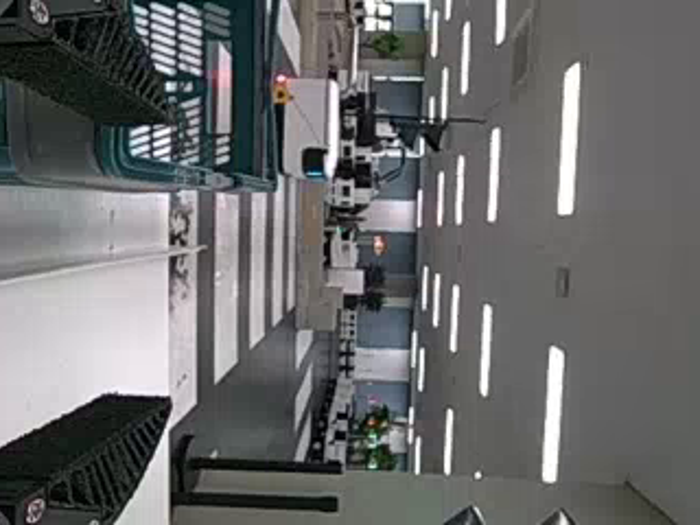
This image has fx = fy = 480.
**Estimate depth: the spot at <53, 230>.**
38.6 cm

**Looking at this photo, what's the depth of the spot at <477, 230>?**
733.6 cm

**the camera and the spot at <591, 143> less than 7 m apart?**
Yes

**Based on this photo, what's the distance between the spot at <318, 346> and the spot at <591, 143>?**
712.9 cm

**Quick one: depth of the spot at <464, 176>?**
826.3 cm

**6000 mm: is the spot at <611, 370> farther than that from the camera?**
No

